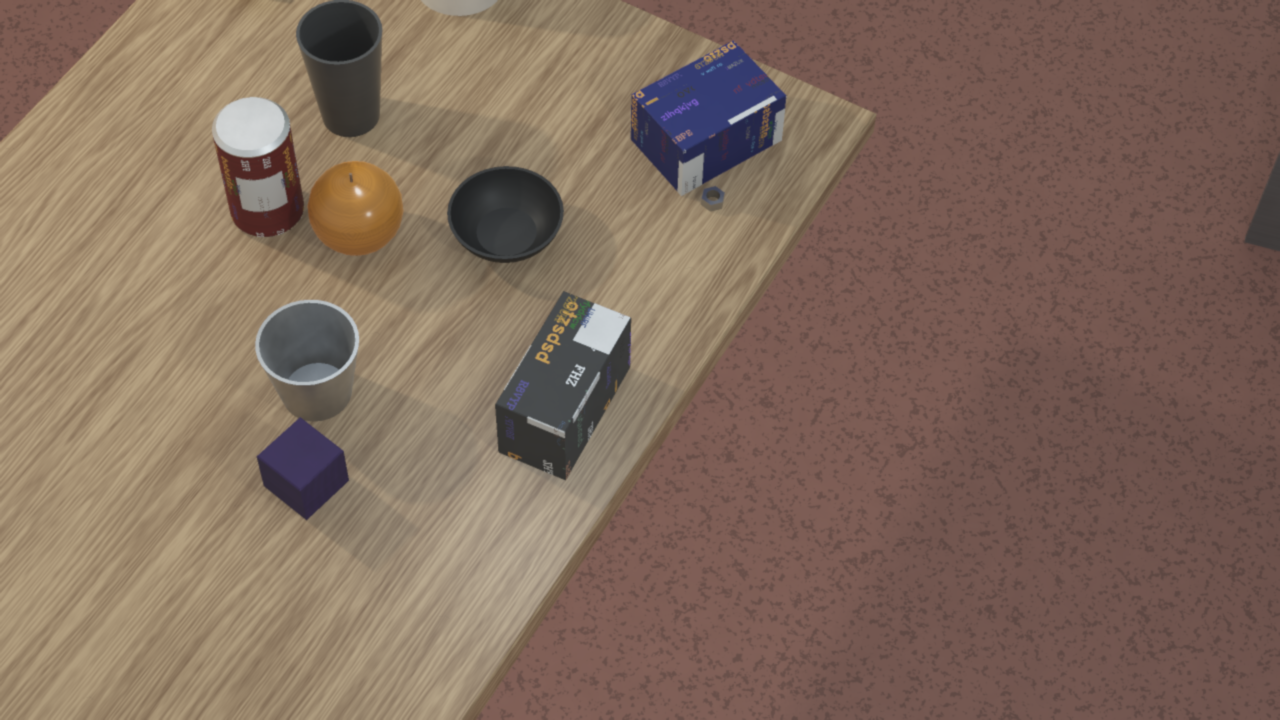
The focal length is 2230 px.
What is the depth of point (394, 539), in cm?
182.0
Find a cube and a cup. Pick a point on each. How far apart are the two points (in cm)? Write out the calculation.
Cube: at (303, 468), depth ≈ 179.8 cm
Cup: at (343, 64), depth ≈ 195.2 cm
Offset across the image ≈ 34.6 cm
Depth offset = 195.2 - 179.8 = 15.4 cm
Distance = √(offset across the image² + depth offset²) = √(34.6² + 15.4²) = 37.9 cm
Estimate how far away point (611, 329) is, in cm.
184.5
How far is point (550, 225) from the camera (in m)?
1.981
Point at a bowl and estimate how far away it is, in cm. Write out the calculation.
Position in the image: (505, 214)
Opposite edges: (447, 214), (563, 214)
Apparent size = 563 - 447 = 116 px
Physical size ≈ 10.3 cm
Distance = focal length · physical size / apparent size = 2230 · 10.3 / 116 = 198.0 cm
